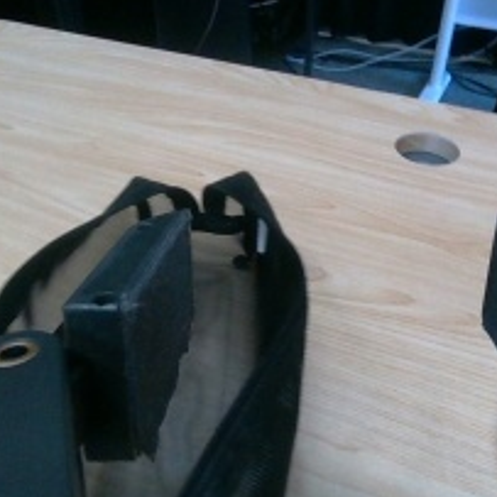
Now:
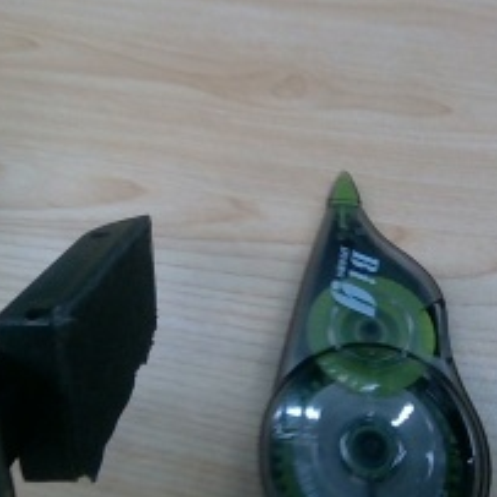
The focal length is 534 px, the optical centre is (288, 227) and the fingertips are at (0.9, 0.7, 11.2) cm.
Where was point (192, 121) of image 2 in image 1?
[437, 265]
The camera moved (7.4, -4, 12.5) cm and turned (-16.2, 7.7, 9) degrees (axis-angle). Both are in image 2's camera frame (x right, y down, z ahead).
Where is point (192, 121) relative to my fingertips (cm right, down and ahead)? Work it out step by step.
Same point in image 1: (437, 265)
Lens distortion: small
Without the rotation = (437, 265) rotated by (16.2, -7.7, -9) degrees = (357, 95)
Disparity in x = 357 - 192 = 165 px
Pixels from centre = 357 - 288 = 69 px
Depth = (focal length × move right - pixels from centre × move ahead) / disparity = (534 × 7.4 - 69 × 12.5) / 165 = (3951.6 - 862.5) / 165 = 3089.1 / 165 = 18.7 cm
Right of the camera = (x - centre x) × depth / focal length = (192 - 288) × 18.7 / 534 = -3.4 cm
Down from the camera = (y - centre y) × depth / focal length = (121 - 227) × 18.7 / 534 = -3.7 cm
From the fingertips = (right, down, depth) - fingertips = (-3.4, -3.7, 18.7) - (0.9, 0.7, 11.2) = (-4.3, -4.4, 7.5) cm
Between the fingers? no
